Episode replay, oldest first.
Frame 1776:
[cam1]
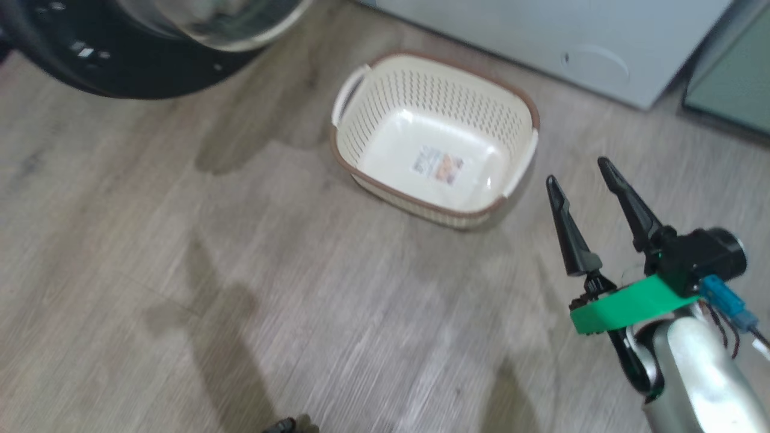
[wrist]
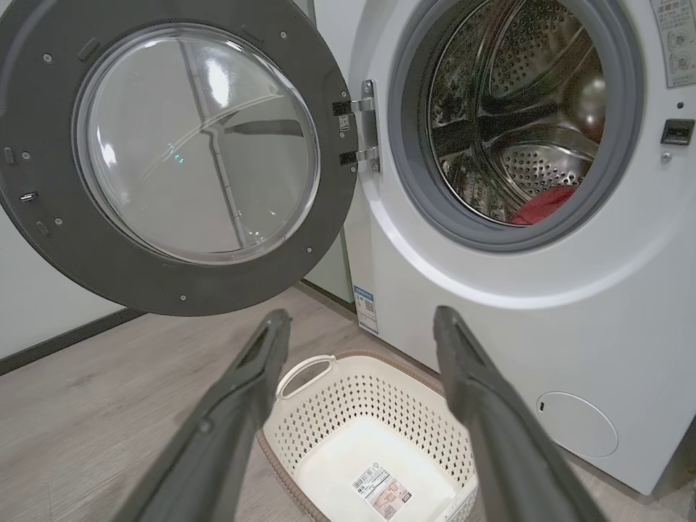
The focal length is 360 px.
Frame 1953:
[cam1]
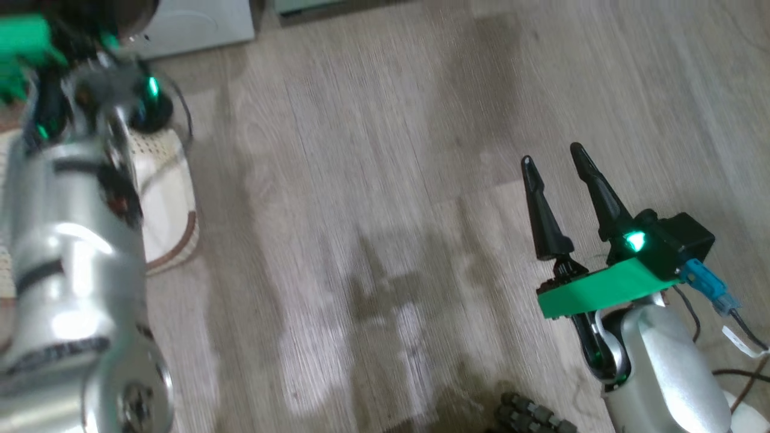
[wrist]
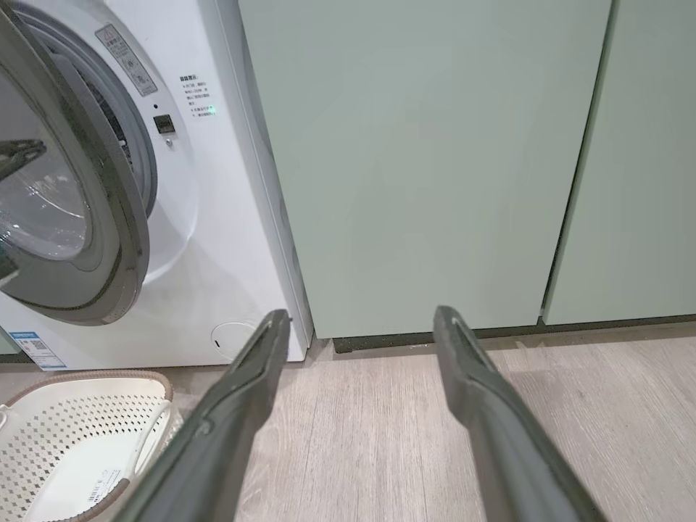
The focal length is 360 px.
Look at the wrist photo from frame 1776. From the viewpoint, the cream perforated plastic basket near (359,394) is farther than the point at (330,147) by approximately 8.6 centimetres.
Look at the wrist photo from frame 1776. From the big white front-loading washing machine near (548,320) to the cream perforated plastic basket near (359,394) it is 34.4 centimetres.
